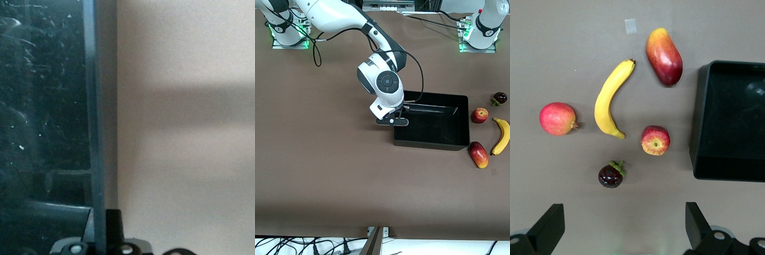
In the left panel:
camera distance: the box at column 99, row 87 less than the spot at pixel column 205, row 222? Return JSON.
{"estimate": true}
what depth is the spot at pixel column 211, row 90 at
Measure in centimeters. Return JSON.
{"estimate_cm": 21}
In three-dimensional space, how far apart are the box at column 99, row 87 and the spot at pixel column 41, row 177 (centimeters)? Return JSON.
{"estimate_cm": 15}
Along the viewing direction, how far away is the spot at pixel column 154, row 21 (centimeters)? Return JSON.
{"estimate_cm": 20}
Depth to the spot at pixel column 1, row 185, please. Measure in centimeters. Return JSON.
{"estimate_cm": 24}
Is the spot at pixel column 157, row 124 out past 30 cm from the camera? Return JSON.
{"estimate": false}
